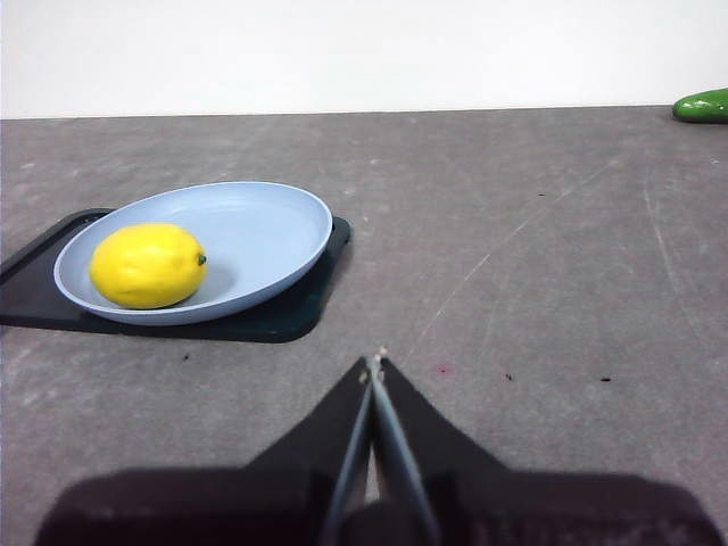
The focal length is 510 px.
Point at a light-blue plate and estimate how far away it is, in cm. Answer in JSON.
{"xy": [262, 228], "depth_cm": 43.2}
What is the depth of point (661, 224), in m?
0.430
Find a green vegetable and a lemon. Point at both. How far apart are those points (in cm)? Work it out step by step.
Green vegetable: at (701, 105), depth ≈ 62.4 cm
Lemon: at (149, 264), depth ≈ 32.1 cm
Difference in the image plane ≈ 57.2 cm
Depth difference = 62.4 - 32.1 = 30.3 cm
Total distance = √(difference in the image plane² + depth difference²) = √(57.2² + 30.3²) = 64.7 cm
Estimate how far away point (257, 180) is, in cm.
55.8
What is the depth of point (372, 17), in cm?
68.5
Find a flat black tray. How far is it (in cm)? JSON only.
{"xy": [284, 313], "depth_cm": 34.6}
